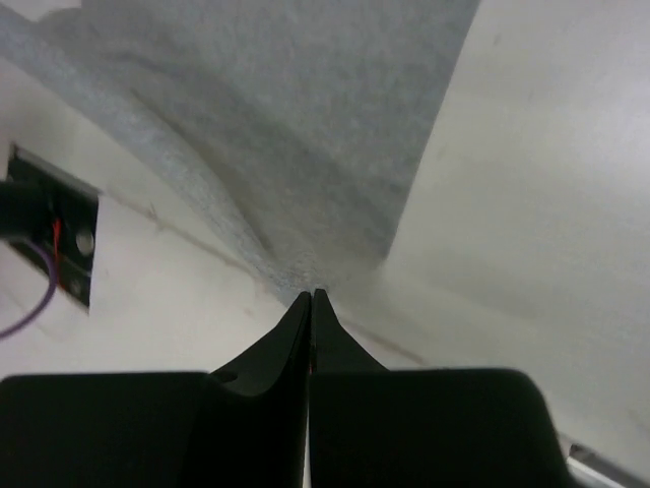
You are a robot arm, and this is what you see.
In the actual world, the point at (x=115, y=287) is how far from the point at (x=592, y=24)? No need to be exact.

roughly 40 centimeters

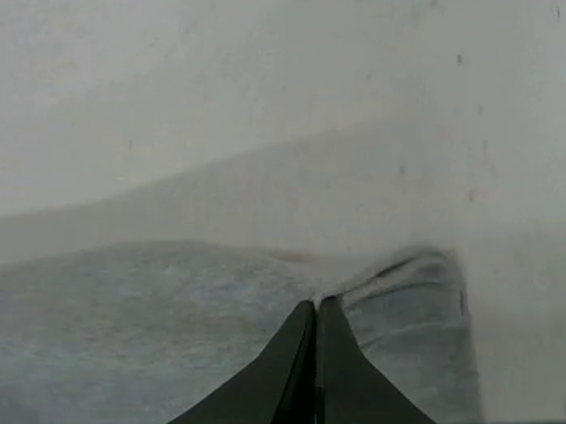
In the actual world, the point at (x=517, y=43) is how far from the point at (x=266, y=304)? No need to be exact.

roughly 14 centimeters

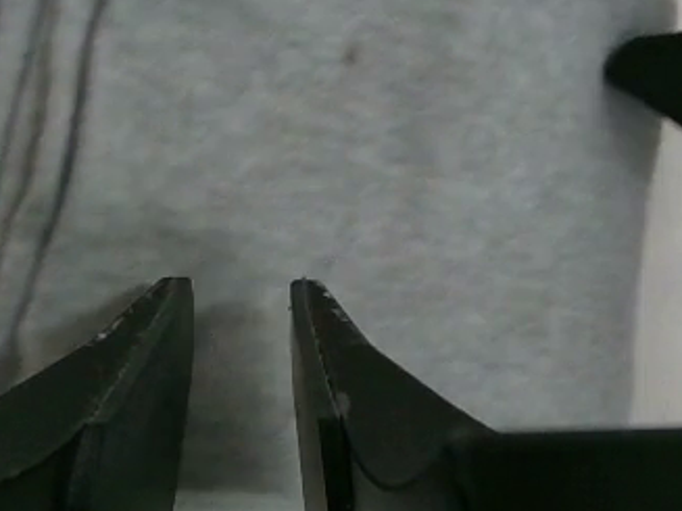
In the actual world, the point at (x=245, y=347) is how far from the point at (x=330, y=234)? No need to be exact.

roughly 3 centimeters

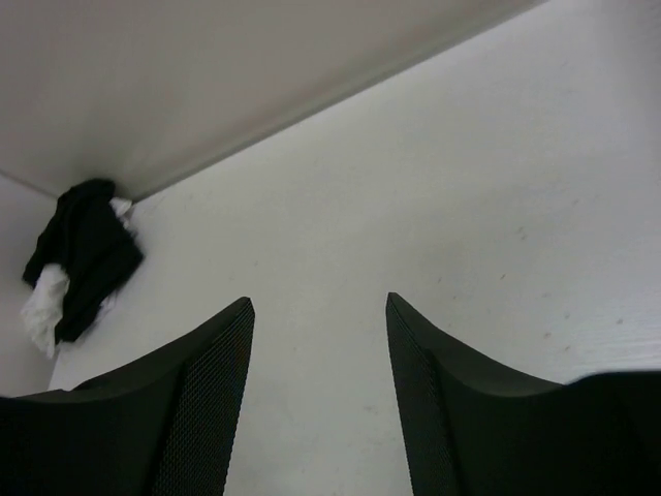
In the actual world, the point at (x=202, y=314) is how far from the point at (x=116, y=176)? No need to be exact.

roughly 39 centimeters

